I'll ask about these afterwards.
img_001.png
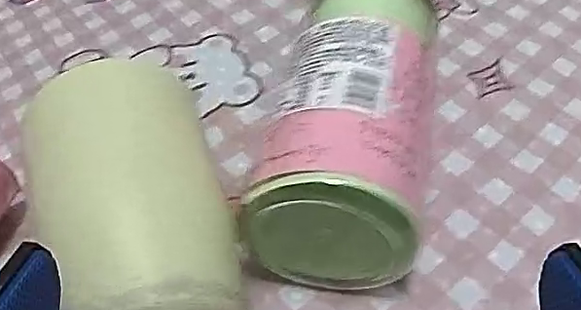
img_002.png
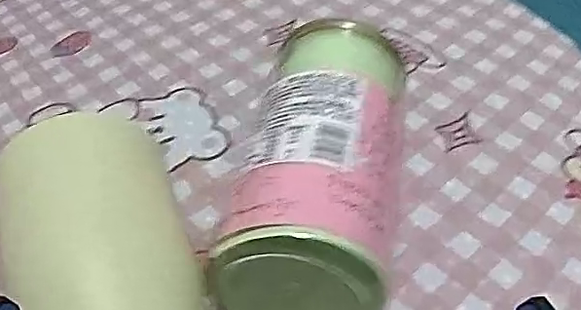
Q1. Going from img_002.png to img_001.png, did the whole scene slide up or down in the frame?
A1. up

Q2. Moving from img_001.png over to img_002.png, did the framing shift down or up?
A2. up

